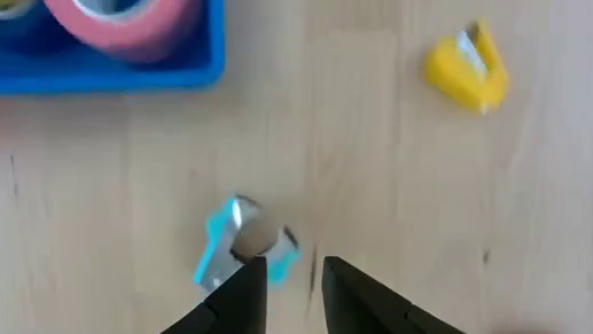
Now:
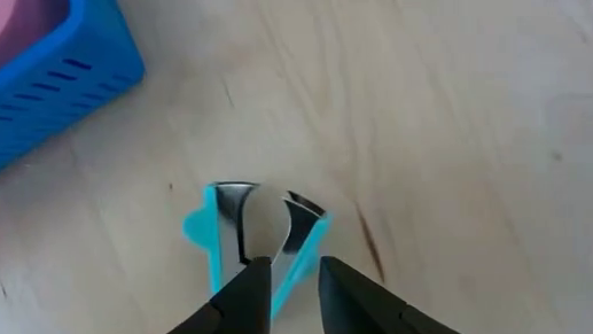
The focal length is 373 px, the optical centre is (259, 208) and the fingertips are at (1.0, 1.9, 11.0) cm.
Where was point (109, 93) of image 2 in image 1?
[185, 91]
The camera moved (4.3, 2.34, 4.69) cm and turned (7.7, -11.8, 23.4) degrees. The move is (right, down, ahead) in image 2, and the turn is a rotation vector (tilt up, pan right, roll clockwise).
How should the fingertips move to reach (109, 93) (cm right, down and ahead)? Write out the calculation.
Match in image 1: (185, 91)
Lens distortion: small
Without the rotation = (185, 91) rotated by (-7.7, 11.8, -23.4) degrees = (234, 167)
Shift in x = 234 - 109 = 125 px
Pixels from centre = 234 - 259 = -25 px
Depth = (focal length · move right - pixels from centre · move ahead) / shift = (373 · 4.3 - (-25) · 4.69) / 125 = (1603.9 - (-117.25)) / 125 = 1721.15 / 125 = 13.8 cm
Right of the camera = (x - centre x) · depth / focal length = (109 - 259) · 13.8 / 373 = -5.5 cm
Down from the camera = (y - centre y) · depth / focal length = (93 - 208) · 13.8 / 373 = -4.3 cm
From the fingertips = (right, down, depth) - fingertips = (-5.5, -4.3, 13.8) - (1.0, 1.9, 11.0) = (-6.5, -6.2, 2.8) cm
Would closing now pinch that exact spot? no
